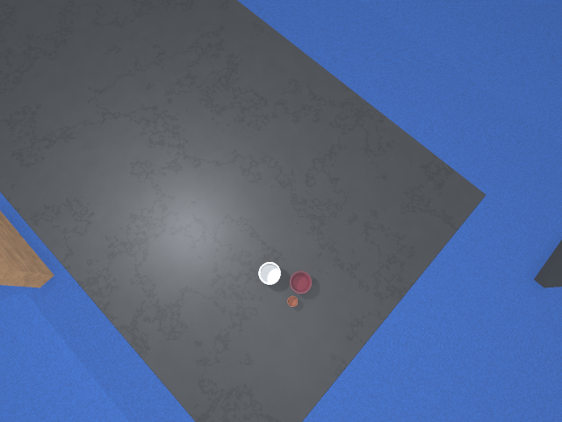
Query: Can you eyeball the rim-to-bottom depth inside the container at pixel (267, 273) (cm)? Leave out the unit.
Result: 3.0
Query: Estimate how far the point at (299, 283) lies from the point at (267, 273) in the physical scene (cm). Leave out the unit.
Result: 10.5
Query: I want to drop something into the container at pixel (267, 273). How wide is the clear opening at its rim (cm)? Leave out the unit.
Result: 5.9
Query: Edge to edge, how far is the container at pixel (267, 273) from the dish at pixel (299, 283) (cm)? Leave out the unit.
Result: 3.2
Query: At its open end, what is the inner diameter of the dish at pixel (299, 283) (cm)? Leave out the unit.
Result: 6.5
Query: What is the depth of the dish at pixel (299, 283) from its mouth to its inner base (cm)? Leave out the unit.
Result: 2.5
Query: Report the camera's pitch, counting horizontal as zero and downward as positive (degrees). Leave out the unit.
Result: 73
